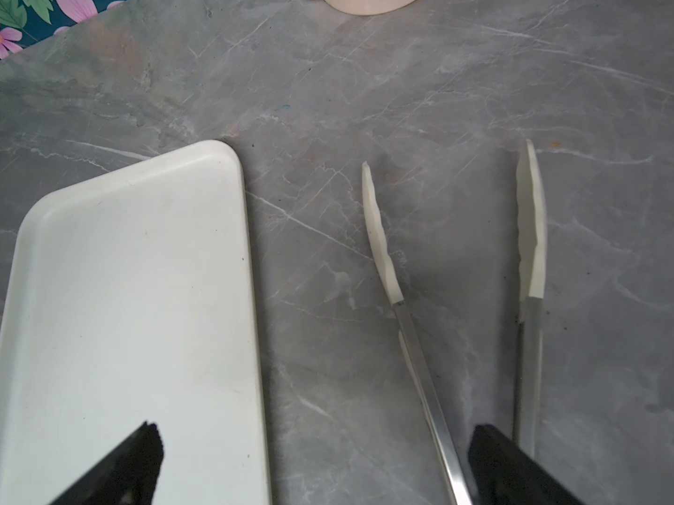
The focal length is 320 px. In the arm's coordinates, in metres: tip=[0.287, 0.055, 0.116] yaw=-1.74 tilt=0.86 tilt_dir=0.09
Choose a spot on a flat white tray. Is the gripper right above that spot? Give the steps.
Flat white tray: pixel (135, 282)
Going straight down, the gripper lands at: (359, 413)
Error right in the image ≈ -0.174 m
Error up in the image ≈ 0.088 m
Image right, in the arm's axes = (cos(yaw), sin(yaw)) = (cos(-1.74), sin(-1.74)) = (-0.168, -0.986)
Image up, in the arm's axes = (-sin(yaw), cos(yaw)) = (0.986, -0.168)
Move = error right · image right + error up · image up = -0.174 · (-0.168, -0.986) + 0.088 · (0.986, -0.168) = (0.116, 0.157) m
New position = tip + move = (0.287, 0.055) + (0.116, 0.157) = (0.403, 0.212) m
Length of the move = √(0.116² + 0.157²) = 0.195 m
Lined up (within 0.02 m)? 0.195 ≥ 0.02, so no
